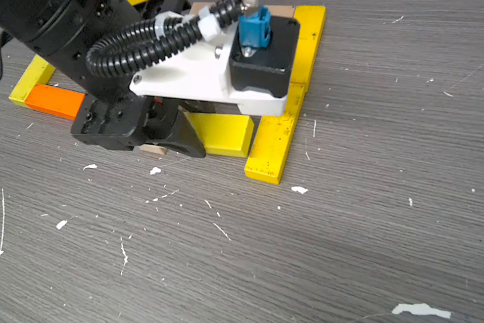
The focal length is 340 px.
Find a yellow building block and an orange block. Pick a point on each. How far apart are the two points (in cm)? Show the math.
Yellow building block: pixel (276, 128), depth ≈ 28.8 cm
Orange block: pixel (53, 100), depth ≈ 38.4 cm
Gap in the image plane ≈ 23.7 cm
Depth gap = 38.4 − 28.8 = 9.6 cm
Total distance = √(gap in the image plane² + depth gap²) = √(23.7² + 9.6²) = 25.6 cm
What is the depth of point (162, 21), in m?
0.174
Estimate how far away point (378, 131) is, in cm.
27.6
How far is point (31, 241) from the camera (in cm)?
33.2
